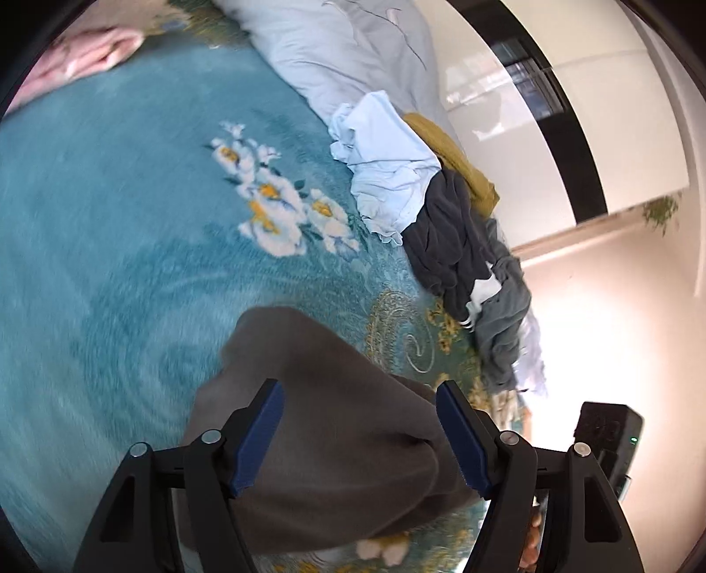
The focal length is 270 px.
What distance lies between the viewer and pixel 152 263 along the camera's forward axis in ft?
0.518

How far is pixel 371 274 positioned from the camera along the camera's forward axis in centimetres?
35.3

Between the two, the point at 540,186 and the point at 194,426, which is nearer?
the point at 194,426

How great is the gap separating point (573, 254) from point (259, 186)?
2708 millimetres

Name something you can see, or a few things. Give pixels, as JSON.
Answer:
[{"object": "black vertical band", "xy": [569, 145]}, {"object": "pale floor", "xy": [617, 352]}, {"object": "pale blue-grey duvet", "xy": [335, 48]}, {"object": "teal bedspread", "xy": [110, 247]}]

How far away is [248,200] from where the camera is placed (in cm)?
23.9

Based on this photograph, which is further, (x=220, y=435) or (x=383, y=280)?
(x=383, y=280)

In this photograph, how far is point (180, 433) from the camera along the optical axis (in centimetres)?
14.0

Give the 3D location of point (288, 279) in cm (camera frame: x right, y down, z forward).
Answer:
(-6.5, -2.9, 25.4)

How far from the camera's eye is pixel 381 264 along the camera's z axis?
37.4 cm

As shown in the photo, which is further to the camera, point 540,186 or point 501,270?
point 540,186

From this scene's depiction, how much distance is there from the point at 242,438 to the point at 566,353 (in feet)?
8.106

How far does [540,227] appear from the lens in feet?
4.785

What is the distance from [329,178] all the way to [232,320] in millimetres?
247

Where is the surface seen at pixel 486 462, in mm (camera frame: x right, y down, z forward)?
(36, 43, 60)

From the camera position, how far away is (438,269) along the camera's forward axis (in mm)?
428

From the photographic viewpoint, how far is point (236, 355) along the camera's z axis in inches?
6.48

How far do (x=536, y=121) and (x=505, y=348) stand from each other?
1.360 m
